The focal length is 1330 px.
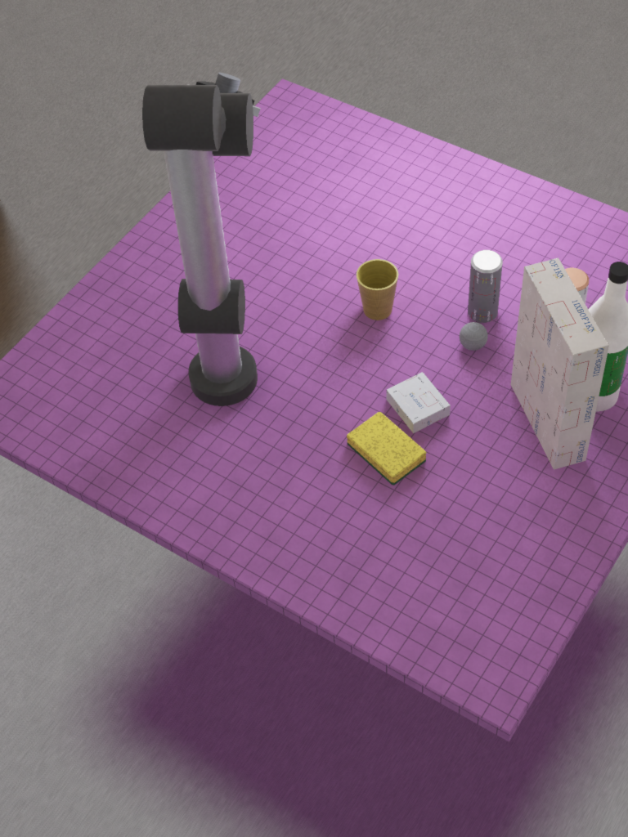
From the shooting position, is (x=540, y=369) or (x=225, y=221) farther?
(x=225, y=221)

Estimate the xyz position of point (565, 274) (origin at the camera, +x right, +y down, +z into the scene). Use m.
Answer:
(0.378, -0.217, 1.991)

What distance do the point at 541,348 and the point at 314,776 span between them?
0.97 meters

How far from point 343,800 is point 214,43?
2289mm

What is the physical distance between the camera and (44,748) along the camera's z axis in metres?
2.55

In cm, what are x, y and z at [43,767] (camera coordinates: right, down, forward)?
(-51.6, 66.5, 252.8)

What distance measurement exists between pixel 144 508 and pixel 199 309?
12.99 inches

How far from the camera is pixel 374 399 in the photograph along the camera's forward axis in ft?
7.32

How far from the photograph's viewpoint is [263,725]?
8.394ft

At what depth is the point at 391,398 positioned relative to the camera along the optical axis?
86.75 inches

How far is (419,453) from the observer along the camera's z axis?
2.13 metres

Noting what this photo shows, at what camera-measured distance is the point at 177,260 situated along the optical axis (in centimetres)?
244.7

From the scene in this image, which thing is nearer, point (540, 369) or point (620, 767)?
point (540, 369)

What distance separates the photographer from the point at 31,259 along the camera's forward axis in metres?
3.35

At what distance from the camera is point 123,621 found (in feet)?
8.89

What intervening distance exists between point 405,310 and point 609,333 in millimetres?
429

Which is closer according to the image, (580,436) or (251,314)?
(580,436)
